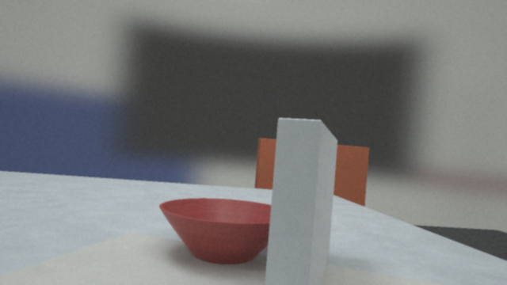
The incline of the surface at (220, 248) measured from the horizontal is 51°.
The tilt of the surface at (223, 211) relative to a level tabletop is 52°.
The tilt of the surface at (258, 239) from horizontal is 52°.
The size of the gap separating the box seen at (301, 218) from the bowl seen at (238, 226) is 1 cm.
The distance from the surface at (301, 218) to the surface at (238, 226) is 13 cm.
